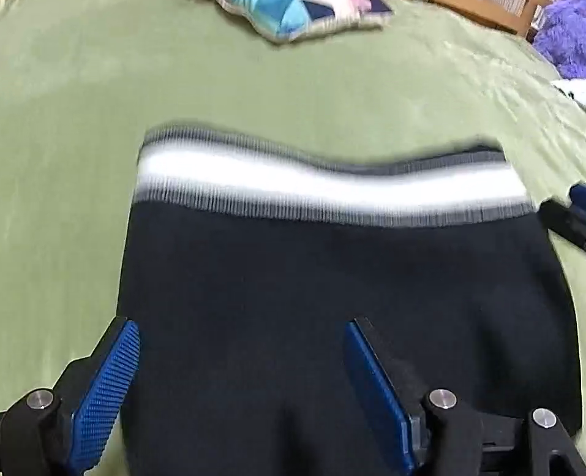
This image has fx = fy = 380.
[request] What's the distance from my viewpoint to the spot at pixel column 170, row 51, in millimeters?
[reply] 469 millimeters.
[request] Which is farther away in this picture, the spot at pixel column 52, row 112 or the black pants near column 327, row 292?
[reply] The spot at pixel column 52, row 112.
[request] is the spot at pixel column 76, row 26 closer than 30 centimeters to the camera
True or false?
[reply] False.
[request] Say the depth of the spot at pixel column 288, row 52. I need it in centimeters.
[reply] 52.8 centimeters.
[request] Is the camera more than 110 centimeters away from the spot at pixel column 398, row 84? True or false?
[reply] False.
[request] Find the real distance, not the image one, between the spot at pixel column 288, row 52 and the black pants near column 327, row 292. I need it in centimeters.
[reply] 44.4 centimeters.
